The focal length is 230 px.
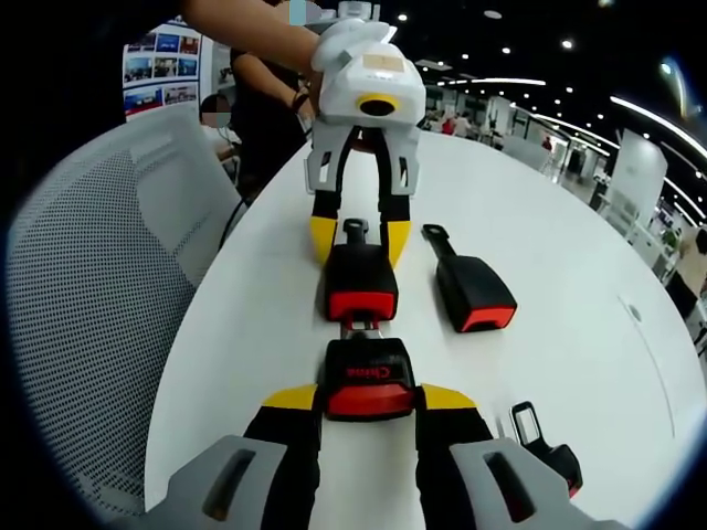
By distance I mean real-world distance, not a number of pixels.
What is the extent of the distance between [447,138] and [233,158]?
131.2cm

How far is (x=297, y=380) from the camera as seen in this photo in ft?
0.44

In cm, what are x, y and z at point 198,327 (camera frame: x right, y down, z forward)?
(-13.3, 4.4, 15.4)

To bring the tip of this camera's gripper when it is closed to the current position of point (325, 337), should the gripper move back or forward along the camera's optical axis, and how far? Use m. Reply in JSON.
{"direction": "forward", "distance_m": 0.036}

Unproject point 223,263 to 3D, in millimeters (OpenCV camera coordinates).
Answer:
(-143, -10, 215)

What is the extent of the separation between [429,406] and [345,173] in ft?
1.43

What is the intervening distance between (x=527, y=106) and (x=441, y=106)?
238.6 cm

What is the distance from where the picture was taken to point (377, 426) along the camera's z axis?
115 millimetres

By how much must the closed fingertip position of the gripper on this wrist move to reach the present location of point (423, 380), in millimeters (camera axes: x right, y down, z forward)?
(37, 9, 14)

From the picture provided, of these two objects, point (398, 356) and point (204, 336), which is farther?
point (204, 336)

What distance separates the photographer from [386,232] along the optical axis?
200mm

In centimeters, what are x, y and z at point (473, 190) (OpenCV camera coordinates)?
(23.5, -17.3, 42.7)

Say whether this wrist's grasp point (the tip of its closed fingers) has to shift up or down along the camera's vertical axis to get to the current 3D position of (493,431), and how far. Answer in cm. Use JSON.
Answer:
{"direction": "down", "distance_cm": 4.1}

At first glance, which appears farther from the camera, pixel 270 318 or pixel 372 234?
pixel 372 234

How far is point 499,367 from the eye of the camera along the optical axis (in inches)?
5.69

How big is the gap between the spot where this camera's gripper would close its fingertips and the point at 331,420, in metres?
0.03

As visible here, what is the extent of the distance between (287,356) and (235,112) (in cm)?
125.0

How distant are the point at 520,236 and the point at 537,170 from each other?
111.0 centimetres

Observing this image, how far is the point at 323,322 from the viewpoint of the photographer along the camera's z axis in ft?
0.56

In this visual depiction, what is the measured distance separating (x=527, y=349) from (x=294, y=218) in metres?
0.30

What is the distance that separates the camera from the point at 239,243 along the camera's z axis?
242 millimetres

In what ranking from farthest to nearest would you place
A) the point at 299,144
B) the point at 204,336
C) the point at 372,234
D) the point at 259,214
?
the point at 299,144, the point at 259,214, the point at 372,234, the point at 204,336

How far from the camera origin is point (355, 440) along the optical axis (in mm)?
109

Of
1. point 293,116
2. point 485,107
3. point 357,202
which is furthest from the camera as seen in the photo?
point 485,107

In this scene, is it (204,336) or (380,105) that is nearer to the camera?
(380,105)

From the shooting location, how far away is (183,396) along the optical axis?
0.360ft

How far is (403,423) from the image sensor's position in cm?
11.7
